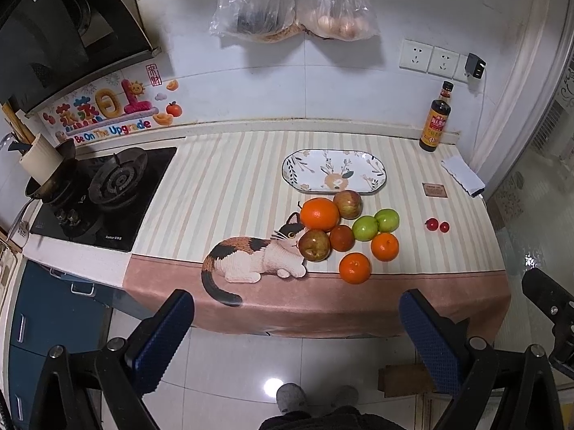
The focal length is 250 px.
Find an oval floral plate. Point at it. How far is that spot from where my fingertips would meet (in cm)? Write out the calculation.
Where the fingertips would meet: pixel (295, 282), depth ≈ 13.1 cm
Oval floral plate: pixel (308, 170), depth ≈ 66.6 cm
Ahead = object depth - fingertip depth = 66.6 - 13.1 = 53.5 cm
Right of the fingertips ≈ 3.5 cm
Down from the fingertips ≈ -16.4 cm
Straight-line distance = √(ahead² + right² + down²) = √(53.5² + 3.5² + (-16.4)²) = 56.1 cm
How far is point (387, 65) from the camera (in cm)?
56.1
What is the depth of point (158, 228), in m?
0.58
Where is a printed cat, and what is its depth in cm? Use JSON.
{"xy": [241, 259], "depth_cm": 53.1}
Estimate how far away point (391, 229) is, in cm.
52.8
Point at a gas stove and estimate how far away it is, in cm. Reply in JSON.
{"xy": [101, 206], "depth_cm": 62.8}
